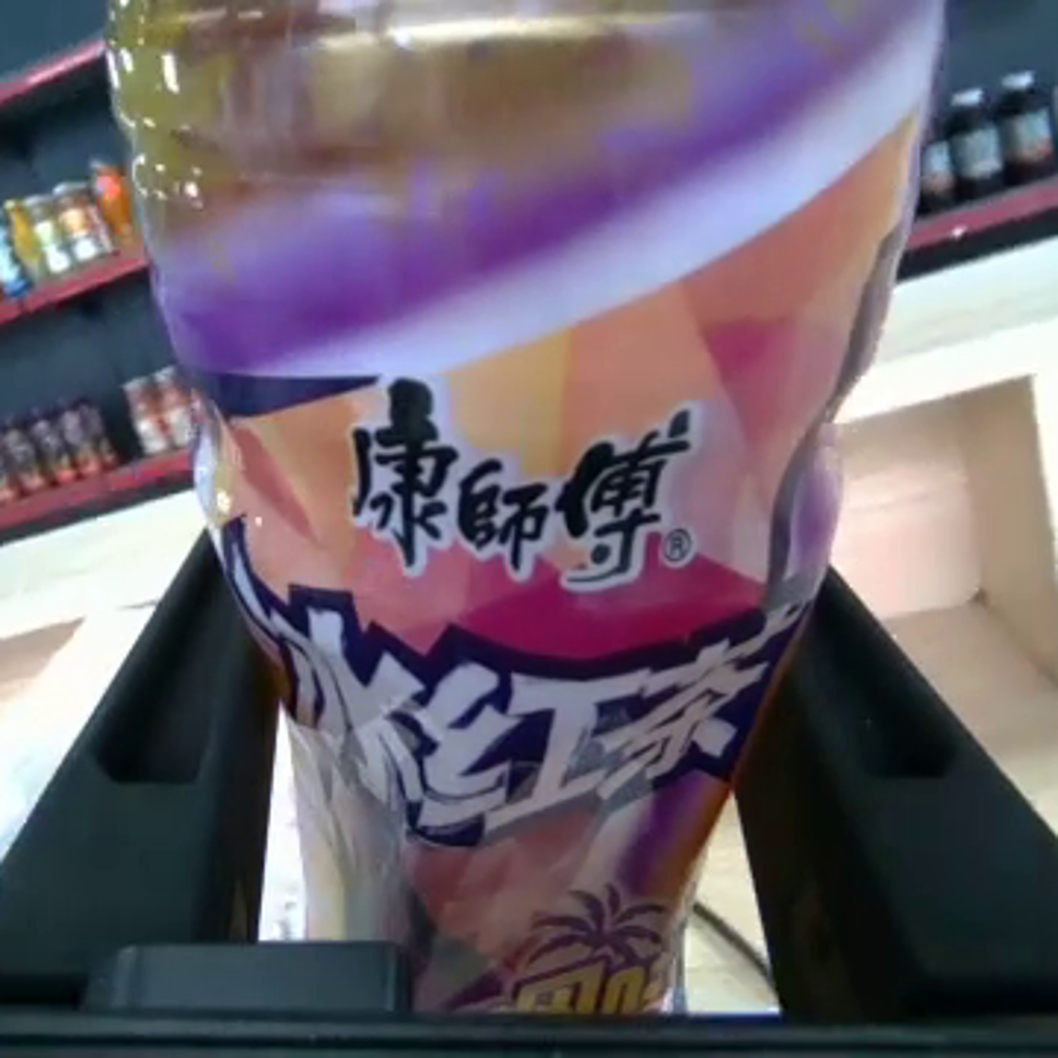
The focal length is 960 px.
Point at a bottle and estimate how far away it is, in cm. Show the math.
Position in the image: (971, 130)
Edge pixels: (963, 92), (985, 196)
Size in the image = √((985 - 963)² + (196 - 92)²) = 106 px
Physical size ≈ 17.5 cm
Distance = focal length × physical size / size in the image = 960 × 17.5 / 106 = 158.5 cm
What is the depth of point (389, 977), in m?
0.062
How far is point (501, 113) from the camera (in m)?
0.054
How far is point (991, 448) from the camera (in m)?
0.475
